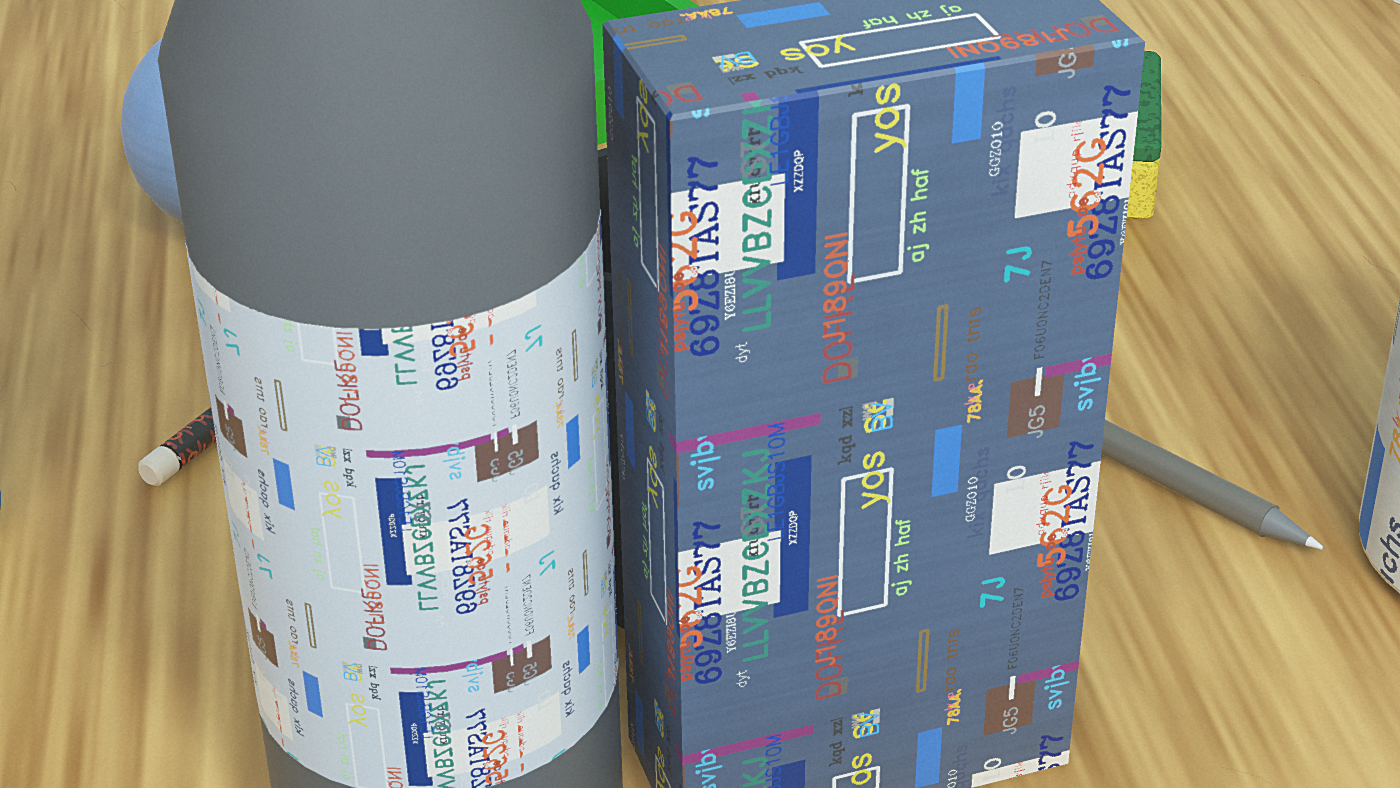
Report the depth value at the spot at [723, 53]. (in meters) Reply in plain English.
Seen from the camera, the spot at [723, 53] lies at a depth of 0.423 metres.
the spot at [602, 206] vs the spot at [609, 535], which is further away
Reply in plain English.
In this photo, of the spot at [602, 206] and the spot at [609, 535], the more distant one is the spot at [602, 206].
Give the depth of the box at [862, 379] relative to the camera. (in meters) Reply in plain English.
Relative to the camera, the box at [862, 379] sits at a depth of 0.449 metres.
The spot at [558, 434] from the box at [862, 379], distance? (in meters) Reply in plain English.
The actual distance between the spot at [558, 434] and the box at [862, 379] is close to 0.060 metres.
